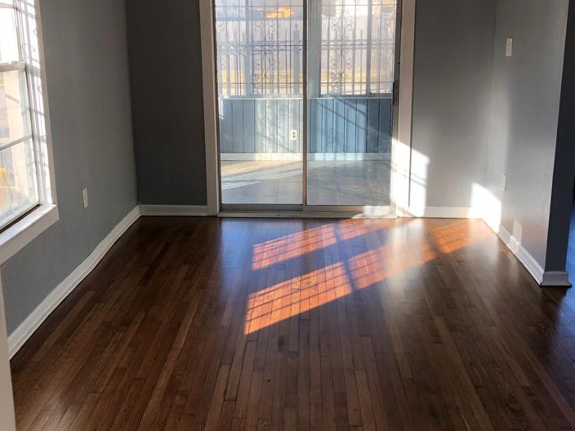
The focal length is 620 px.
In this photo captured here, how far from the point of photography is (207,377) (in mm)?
2849

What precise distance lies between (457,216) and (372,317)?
209 centimetres

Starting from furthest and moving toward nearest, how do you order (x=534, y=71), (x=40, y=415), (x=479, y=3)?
(x=479, y=3), (x=534, y=71), (x=40, y=415)

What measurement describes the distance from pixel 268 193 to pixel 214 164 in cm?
58

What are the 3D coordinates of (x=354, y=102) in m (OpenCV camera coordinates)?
(0.55, -0.93, 5.09)

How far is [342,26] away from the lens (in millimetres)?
4935

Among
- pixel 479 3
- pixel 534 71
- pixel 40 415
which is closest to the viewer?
pixel 40 415

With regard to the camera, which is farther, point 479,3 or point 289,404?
point 479,3

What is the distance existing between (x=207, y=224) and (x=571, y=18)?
3004 mm

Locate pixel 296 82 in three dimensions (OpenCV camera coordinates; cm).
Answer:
(7, -109, 504)

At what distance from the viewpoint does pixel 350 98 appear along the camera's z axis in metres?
5.08

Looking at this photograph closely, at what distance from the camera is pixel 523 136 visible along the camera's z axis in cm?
418

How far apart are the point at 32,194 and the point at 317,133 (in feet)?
8.18

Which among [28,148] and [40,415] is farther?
[28,148]

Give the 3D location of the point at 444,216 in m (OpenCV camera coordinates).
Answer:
(1.31, 0.01, 5.22)

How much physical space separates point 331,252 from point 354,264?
28 centimetres

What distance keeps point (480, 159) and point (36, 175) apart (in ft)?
11.1

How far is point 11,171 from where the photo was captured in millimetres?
3195

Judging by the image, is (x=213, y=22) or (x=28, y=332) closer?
(x=28, y=332)

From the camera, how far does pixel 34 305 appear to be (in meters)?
3.29

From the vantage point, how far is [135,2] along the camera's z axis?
4806 millimetres

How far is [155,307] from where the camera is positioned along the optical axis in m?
3.55

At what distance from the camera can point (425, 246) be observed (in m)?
4.56
